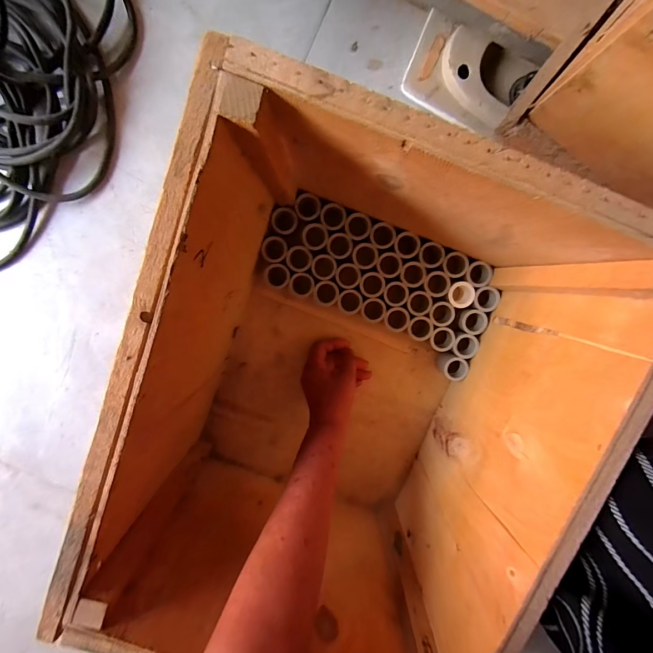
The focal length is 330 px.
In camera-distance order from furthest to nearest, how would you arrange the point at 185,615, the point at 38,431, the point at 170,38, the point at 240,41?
the point at 38,431 > the point at 170,38 > the point at 185,615 > the point at 240,41

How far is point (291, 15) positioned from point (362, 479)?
0.62 meters

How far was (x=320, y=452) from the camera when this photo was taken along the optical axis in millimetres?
335

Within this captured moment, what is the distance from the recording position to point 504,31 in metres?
0.34

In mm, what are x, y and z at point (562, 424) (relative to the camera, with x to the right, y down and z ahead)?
(186, 78, 258)

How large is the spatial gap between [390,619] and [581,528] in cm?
21.9

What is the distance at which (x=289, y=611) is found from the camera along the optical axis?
238mm

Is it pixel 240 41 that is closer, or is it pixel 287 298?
pixel 240 41

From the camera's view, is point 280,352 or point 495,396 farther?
point 280,352

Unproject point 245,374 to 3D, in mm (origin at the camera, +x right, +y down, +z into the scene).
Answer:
(-114, 68, 459)

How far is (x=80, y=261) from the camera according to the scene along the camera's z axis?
1.527ft

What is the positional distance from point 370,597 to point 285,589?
16.1 centimetres

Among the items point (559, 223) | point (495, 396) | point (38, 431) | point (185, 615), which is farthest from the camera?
point (38, 431)

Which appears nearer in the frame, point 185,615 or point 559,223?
point 559,223

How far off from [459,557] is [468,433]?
0.407ft

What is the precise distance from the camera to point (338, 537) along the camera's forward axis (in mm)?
423

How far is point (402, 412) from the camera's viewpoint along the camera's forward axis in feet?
1.54

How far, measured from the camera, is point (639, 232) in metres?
0.20

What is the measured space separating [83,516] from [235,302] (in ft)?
0.77

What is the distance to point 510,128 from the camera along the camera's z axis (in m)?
0.30

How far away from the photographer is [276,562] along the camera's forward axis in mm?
258

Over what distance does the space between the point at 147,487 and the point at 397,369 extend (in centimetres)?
32.5

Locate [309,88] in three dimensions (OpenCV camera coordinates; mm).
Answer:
(-10, -136, 185)
